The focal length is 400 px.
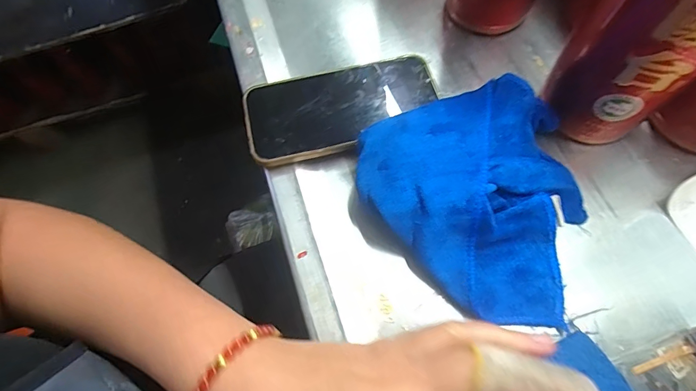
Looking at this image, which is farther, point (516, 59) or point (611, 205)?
point (516, 59)

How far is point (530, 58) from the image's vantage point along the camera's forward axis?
346mm

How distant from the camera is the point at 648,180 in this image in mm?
301

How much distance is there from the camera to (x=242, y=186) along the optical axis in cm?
104.3

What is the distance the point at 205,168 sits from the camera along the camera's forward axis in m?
1.074

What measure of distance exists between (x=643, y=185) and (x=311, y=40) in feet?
0.995

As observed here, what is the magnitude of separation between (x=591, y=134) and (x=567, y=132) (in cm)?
1.6

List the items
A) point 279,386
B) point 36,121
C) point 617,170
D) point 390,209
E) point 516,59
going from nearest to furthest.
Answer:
1. point 279,386
2. point 390,209
3. point 617,170
4. point 516,59
5. point 36,121

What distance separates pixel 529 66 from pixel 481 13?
0.204 ft

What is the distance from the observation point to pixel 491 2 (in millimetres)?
331

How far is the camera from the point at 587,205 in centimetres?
29.2

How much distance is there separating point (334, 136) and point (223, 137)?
33.92 inches

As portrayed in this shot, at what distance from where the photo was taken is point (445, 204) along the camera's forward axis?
0.258 metres

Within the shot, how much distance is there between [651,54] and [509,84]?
0.091 m

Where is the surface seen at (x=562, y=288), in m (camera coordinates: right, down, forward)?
(0.146, 0.063, 0.268)

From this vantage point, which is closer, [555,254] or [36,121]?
[555,254]

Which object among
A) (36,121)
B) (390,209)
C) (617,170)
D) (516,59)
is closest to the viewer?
(390,209)

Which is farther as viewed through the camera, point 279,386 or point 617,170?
point 617,170

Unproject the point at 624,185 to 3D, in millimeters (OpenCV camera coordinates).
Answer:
(210, -8, 301)

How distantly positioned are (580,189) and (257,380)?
258 mm

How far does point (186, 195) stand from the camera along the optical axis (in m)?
1.079

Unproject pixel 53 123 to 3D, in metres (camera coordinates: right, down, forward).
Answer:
(-0.783, -0.191, 1.051)

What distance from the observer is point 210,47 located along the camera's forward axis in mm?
980
